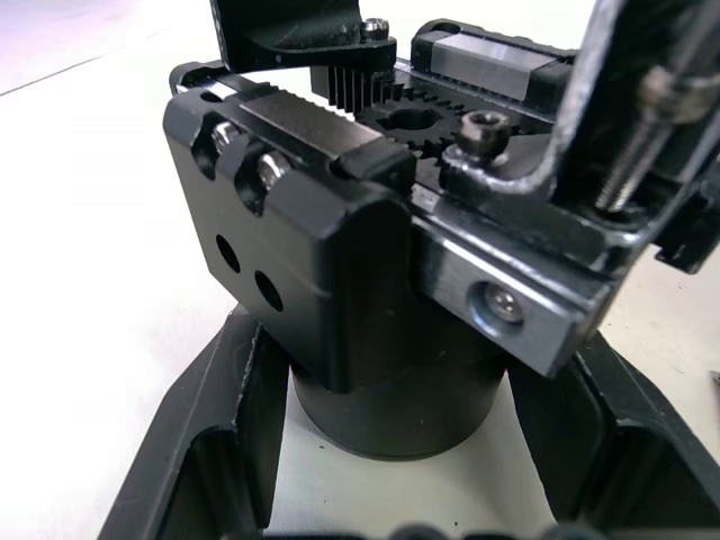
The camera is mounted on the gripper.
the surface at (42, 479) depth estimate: 3.3 in
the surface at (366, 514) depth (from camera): 3.3 in
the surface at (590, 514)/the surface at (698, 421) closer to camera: the surface at (590, 514)
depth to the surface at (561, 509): 2.6 in
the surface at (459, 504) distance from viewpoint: 3.3 in
